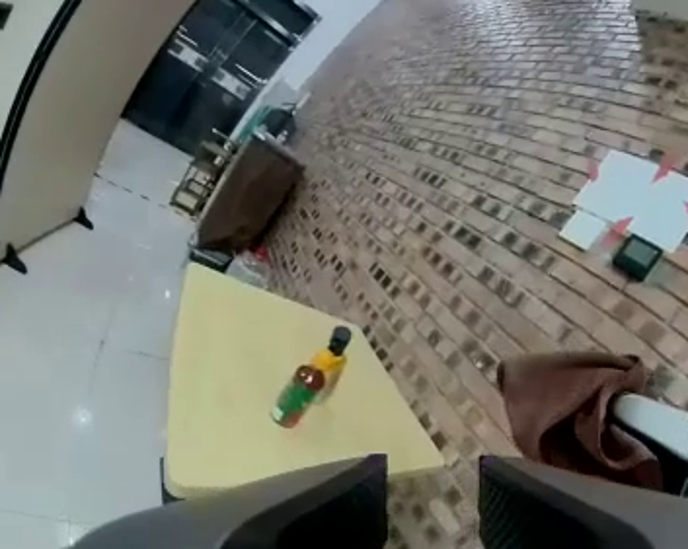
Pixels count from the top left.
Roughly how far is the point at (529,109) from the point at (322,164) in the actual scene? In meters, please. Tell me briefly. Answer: Best guess: 1.55m.
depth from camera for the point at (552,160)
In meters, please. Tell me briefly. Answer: Close to 0.72m.
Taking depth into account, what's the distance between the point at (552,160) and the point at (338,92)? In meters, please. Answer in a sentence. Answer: I get 2.76m.
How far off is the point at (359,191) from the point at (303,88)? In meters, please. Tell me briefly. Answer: Just about 4.36m.
